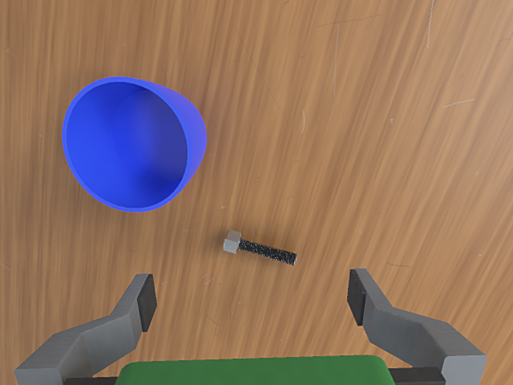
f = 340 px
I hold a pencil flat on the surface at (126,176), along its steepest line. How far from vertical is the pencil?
8 degrees
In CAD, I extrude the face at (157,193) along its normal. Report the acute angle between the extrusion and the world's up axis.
84 degrees
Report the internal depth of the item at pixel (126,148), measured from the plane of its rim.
34mm
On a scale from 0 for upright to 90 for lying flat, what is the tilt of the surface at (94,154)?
6 degrees
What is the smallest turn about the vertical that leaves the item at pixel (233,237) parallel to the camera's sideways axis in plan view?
14 degrees
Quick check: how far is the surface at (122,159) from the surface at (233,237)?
77mm
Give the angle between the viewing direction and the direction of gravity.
18 degrees
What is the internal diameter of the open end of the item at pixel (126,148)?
57mm
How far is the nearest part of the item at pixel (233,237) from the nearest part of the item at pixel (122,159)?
38mm
